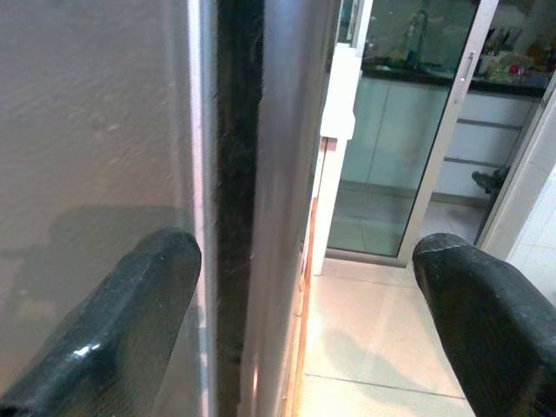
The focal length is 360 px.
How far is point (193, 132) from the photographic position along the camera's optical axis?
0.331 feet

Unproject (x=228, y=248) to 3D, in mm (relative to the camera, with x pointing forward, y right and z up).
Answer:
(128, -18, -14)

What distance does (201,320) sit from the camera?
0.143m

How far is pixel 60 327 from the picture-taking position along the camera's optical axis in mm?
60

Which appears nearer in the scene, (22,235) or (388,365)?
(22,235)

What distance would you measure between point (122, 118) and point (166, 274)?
47 mm

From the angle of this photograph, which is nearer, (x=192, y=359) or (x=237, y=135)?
(x=237, y=135)

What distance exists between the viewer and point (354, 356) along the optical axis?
1076 millimetres

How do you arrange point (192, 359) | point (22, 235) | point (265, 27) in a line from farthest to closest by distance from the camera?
point (192, 359), point (22, 235), point (265, 27)

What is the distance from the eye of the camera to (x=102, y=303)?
0.206 ft

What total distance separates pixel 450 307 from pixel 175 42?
9.3 cm

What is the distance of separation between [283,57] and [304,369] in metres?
1.069

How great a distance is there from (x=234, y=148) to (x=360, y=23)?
113.0 cm

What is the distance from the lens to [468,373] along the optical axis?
0.250ft

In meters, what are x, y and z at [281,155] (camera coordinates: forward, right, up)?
(0.114, 0.001, 0.018)

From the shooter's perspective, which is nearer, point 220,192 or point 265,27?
point 265,27

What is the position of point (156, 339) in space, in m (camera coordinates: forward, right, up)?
(0.074, -0.025, -0.027)

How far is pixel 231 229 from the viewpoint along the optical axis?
0.405 feet

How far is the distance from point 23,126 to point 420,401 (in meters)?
1.129

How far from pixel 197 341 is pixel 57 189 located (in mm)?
81

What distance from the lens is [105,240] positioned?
0.383ft

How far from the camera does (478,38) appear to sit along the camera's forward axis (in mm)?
1136

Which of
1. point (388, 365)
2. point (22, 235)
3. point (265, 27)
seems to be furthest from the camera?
point (388, 365)
